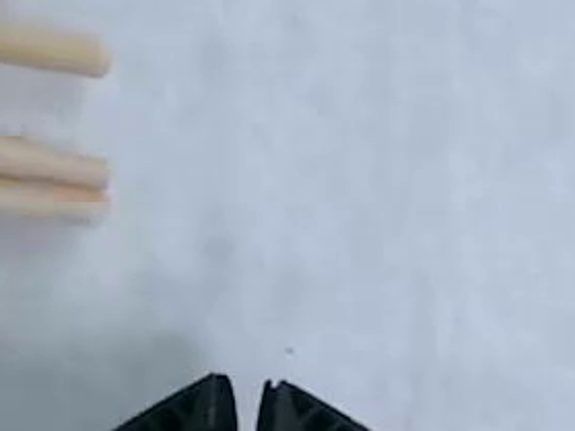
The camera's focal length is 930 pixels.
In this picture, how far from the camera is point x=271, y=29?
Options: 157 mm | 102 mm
157 mm
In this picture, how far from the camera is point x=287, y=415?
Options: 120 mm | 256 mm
120 mm
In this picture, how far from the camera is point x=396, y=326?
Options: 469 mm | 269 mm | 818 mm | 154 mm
154 mm
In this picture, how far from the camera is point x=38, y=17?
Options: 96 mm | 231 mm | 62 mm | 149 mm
149 mm
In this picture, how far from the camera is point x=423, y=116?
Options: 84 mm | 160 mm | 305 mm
160 mm
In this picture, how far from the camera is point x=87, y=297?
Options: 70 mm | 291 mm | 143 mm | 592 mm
143 mm
